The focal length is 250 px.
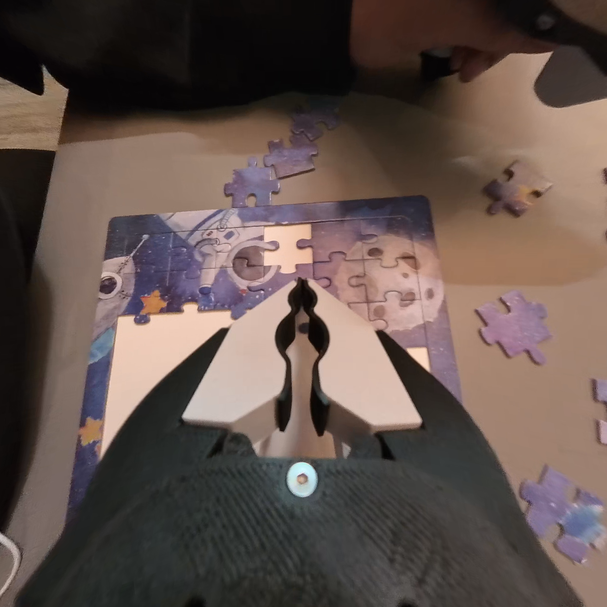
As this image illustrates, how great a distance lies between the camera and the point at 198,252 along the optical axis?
168mm

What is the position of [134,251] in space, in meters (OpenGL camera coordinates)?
(-0.114, 0.035, -0.171)

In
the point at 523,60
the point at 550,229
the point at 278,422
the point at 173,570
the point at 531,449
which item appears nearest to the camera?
the point at 173,570

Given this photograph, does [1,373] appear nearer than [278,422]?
No

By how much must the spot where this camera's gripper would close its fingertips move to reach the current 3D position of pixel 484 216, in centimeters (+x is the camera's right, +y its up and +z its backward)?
(11.4, 4.0, -0.8)

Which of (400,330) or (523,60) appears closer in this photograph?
(400,330)

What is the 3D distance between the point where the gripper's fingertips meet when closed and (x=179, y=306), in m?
0.080

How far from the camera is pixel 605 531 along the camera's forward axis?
0.120 m

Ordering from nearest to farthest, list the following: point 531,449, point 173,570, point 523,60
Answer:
point 173,570, point 531,449, point 523,60

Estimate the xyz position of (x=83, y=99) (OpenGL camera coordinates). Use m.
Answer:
(-0.177, 0.164, -0.205)

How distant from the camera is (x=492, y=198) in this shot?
0.534ft

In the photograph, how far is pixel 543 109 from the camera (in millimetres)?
174

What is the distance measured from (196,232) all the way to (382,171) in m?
0.132

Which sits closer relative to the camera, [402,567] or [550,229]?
[402,567]

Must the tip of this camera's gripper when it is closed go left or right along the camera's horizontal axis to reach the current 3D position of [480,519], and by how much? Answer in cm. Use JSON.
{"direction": "right", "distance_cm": 3.1}

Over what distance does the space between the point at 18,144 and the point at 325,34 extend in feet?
5.317

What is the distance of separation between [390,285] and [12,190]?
0.956ft

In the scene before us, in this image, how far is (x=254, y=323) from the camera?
0.320 ft

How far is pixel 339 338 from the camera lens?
0.298 ft

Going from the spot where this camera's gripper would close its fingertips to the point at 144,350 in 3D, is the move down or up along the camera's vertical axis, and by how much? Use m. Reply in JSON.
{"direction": "down", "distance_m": 0.043}

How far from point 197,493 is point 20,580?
0.619 ft

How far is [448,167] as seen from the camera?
170mm

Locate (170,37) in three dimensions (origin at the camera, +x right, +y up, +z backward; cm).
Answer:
(-8.4, 16.8, -16.0)

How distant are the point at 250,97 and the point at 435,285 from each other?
0.619ft

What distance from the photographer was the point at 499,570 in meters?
0.040

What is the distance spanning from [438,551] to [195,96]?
25.9 cm

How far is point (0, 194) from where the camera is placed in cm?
14.4
